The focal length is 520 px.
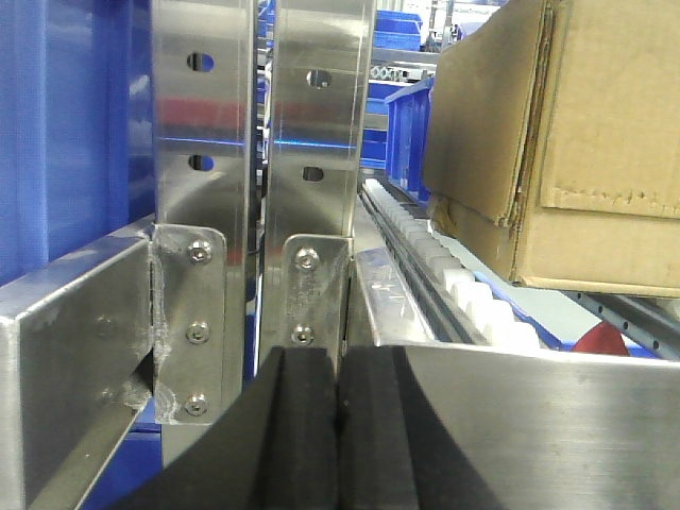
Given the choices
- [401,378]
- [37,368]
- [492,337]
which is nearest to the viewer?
[401,378]

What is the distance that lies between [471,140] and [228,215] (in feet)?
0.804

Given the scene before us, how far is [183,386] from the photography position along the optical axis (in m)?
0.300

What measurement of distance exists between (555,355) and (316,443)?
93 millimetres

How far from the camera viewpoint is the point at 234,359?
11.73 inches

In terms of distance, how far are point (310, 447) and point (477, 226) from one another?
341 mm

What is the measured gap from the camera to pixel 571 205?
316 millimetres

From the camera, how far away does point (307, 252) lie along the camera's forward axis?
280mm

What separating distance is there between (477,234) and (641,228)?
0.105 meters

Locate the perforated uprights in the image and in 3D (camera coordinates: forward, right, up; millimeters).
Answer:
(312, 128), at (267, -8, 53)

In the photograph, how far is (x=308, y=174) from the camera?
27.3 centimetres

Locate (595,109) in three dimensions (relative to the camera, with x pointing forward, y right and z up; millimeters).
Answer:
(305, 156, 71)

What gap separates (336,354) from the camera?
29.0 cm

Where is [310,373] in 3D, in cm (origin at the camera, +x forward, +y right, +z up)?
(9.6, -0.3, -2.6)

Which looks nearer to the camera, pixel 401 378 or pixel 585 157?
pixel 401 378

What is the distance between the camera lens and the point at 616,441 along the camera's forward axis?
0.156 meters

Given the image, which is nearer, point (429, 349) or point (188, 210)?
point (429, 349)

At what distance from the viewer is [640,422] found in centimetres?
15.7
